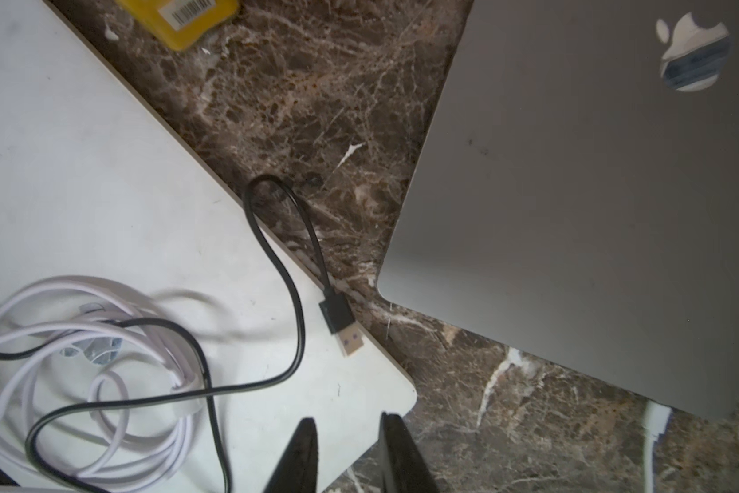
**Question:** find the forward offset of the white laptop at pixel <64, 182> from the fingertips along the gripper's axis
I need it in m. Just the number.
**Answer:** 0.089

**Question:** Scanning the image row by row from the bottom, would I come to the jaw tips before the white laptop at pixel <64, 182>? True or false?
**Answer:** true

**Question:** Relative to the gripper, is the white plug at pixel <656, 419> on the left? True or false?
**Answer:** false

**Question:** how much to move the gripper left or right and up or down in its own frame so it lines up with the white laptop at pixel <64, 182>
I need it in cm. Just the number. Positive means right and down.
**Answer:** -14.7, -5.4

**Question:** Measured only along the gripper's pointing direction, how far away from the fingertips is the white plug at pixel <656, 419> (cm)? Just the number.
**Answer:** 5.4

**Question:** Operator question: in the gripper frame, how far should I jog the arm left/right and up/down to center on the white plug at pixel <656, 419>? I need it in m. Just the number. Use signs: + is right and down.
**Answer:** 0.174, 0.063

